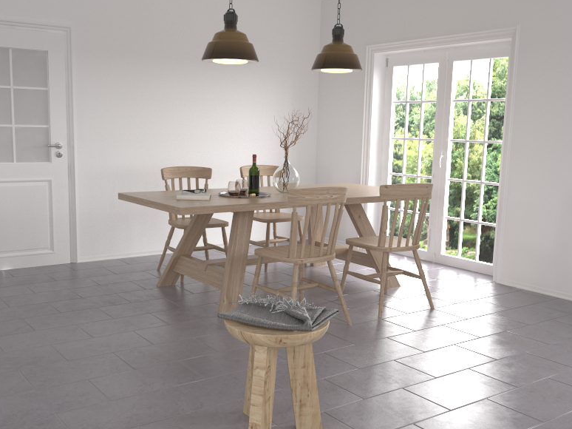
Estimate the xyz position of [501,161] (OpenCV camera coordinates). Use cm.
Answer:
(184, -45, 569)

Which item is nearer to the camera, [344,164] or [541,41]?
[541,41]

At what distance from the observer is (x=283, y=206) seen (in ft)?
14.9

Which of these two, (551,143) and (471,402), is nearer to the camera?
(471,402)

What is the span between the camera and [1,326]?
3992 mm

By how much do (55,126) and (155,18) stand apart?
4.55ft

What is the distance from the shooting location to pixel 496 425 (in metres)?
2.84

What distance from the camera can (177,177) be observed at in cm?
563

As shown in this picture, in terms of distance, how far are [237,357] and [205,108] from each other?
3.49 m

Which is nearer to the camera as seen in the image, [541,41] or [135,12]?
[541,41]

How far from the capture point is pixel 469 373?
3440mm

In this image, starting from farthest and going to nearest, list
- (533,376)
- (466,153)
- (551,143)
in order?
(466,153)
(551,143)
(533,376)

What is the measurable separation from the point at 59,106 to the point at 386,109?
319 cm

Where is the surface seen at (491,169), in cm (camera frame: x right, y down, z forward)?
(180, -39, 581)

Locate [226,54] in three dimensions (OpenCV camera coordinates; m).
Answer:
(-0.41, -1.10, 4.52)

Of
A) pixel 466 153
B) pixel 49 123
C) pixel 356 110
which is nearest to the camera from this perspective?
pixel 49 123

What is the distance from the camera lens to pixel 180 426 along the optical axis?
107 inches

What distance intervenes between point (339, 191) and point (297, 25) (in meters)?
3.52

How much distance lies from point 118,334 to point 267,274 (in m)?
1.93

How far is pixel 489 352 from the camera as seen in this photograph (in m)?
3.79

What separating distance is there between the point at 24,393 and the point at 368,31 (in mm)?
4934

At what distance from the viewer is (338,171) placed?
7115mm

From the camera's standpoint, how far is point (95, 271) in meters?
5.55
